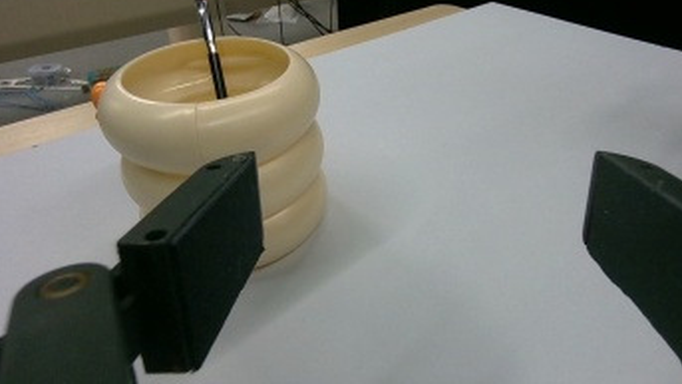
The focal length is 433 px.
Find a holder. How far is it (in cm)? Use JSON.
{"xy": [213, 139], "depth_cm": 18.0}
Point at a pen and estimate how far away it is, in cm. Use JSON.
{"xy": [217, 76], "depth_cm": 22.6}
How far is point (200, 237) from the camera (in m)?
0.070
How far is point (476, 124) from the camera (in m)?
0.368
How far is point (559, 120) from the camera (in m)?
0.378
